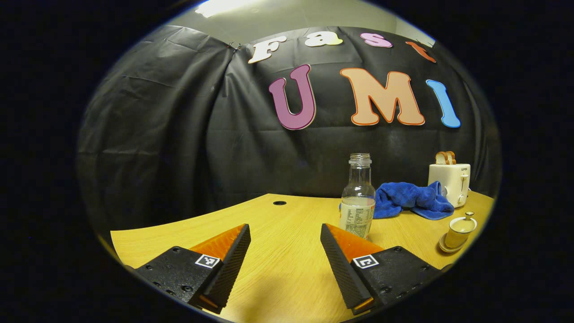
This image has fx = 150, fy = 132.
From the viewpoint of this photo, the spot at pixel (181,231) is 26 cm away.
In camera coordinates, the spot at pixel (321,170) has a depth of 59 cm.
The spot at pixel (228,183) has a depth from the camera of 73 cm.
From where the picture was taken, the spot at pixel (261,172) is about 70 cm away.
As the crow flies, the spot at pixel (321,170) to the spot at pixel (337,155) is 10 cm.
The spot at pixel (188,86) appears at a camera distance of 54 cm.
